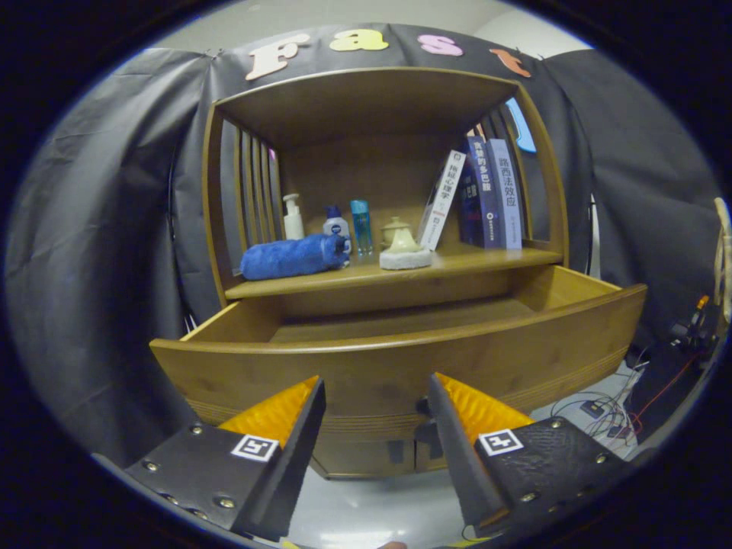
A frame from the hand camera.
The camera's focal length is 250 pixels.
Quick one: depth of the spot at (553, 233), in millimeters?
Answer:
317 millimeters
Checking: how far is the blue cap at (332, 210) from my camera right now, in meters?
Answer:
0.574 meters
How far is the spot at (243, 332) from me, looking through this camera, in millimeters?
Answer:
321 millimeters
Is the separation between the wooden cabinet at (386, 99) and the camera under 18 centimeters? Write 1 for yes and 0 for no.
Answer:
0
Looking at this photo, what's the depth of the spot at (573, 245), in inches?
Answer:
29.5 inches
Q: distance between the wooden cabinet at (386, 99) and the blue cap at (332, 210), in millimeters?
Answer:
321 millimeters
